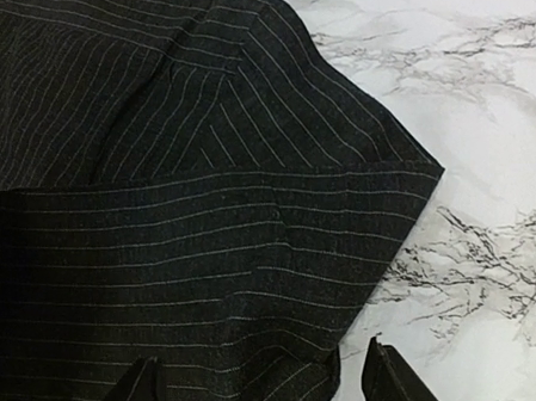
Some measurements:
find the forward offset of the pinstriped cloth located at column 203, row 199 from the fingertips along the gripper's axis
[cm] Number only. 13.7
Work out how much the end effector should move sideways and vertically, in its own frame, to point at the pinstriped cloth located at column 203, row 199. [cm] left by 2.7, then down by 2.8
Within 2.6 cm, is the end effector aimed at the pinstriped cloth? no
